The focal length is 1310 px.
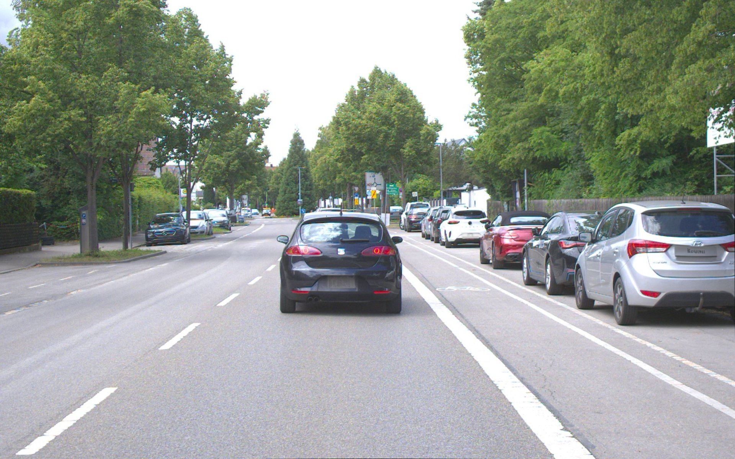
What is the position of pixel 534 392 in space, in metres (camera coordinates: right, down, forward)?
(1.40, 1.38, 10.84)

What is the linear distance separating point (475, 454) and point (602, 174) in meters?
39.6

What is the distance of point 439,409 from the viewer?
995 cm

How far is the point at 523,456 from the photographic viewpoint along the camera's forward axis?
320 inches

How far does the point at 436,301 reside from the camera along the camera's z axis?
20.9m

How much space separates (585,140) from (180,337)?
109ft

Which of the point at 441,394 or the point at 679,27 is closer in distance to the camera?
the point at 441,394

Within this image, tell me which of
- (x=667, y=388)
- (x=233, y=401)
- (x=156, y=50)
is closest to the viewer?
(x=233, y=401)

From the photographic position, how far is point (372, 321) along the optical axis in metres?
17.4

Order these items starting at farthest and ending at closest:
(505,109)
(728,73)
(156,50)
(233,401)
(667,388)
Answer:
(505,109), (156,50), (728,73), (667,388), (233,401)

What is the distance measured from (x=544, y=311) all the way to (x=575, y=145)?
34224mm

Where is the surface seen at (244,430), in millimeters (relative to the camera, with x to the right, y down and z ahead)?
(-828, 1406, 9025)

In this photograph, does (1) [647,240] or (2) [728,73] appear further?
(2) [728,73]

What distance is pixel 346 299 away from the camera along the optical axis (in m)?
17.5

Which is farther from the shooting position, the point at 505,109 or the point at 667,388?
the point at 505,109

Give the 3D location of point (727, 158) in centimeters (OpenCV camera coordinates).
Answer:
(921, -166, 3330)

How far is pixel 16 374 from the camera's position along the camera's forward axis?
482 inches

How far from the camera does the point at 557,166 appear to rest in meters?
56.6

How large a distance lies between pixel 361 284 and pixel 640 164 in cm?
2333

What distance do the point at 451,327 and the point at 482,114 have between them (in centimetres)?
5438

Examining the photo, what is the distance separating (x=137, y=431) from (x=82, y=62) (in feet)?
111

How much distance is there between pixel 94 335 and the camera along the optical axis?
1587cm

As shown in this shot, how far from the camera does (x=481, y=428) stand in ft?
29.7
